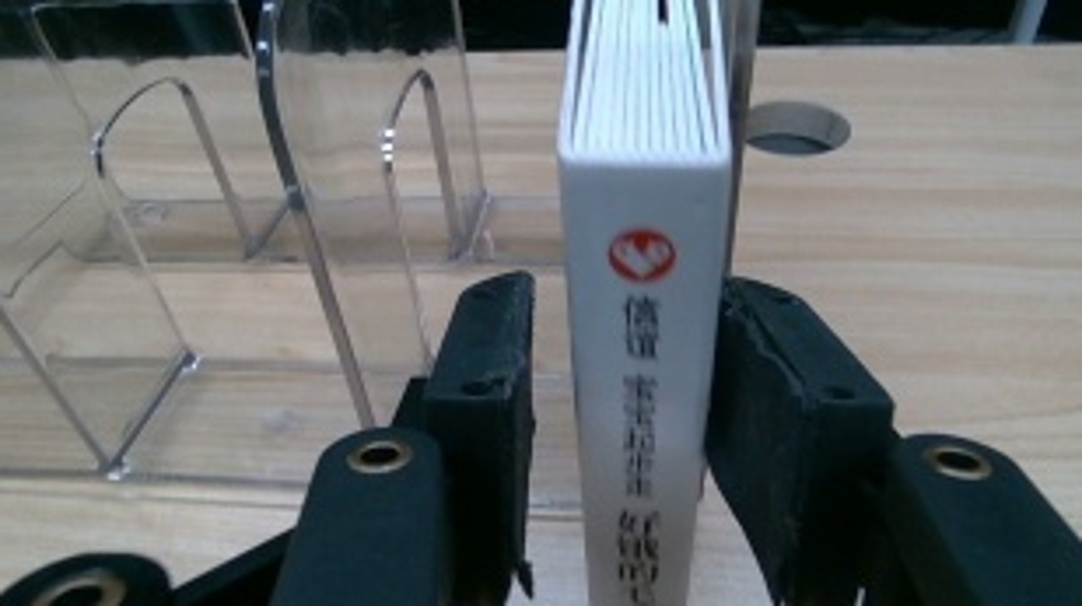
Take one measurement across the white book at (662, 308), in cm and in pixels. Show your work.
True span: about 1.4 cm
Opposite edges: (569, 308), (716, 308)
Apparent span = 716 - 569 = 147 px
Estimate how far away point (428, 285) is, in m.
0.268
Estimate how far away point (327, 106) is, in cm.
15.3
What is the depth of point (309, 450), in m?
0.217
